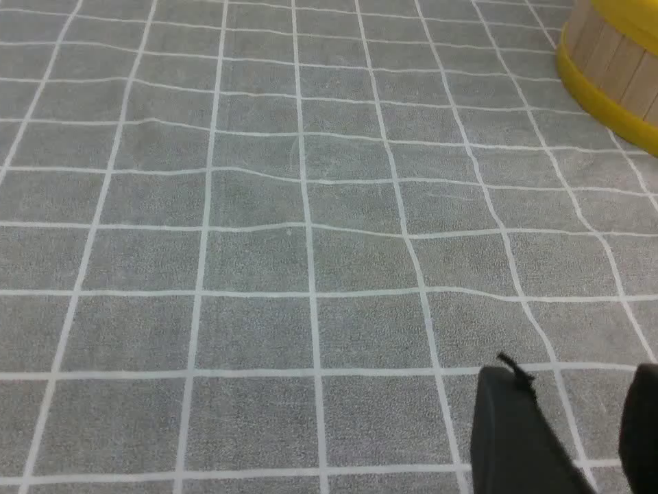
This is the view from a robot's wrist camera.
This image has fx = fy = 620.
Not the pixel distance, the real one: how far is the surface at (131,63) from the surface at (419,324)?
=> The distance is about 24.5 centimeters.
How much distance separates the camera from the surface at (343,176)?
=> It's about 32.6 centimeters away.
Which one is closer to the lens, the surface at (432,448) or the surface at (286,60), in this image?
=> The surface at (432,448), I think.
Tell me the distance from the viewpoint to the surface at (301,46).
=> Estimated at 41.9 centimeters.
